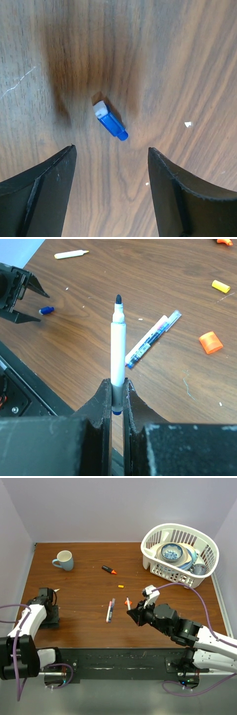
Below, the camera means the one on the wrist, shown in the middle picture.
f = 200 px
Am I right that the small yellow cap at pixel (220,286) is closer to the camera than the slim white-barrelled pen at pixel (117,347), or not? nope
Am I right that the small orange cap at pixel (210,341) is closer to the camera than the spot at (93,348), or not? yep
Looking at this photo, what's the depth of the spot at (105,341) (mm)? ~410 millimetres
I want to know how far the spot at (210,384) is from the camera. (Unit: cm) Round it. ~31 centimetres
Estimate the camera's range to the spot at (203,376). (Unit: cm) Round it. ~32 centimetres
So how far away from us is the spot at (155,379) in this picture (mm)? ~346 millimetres
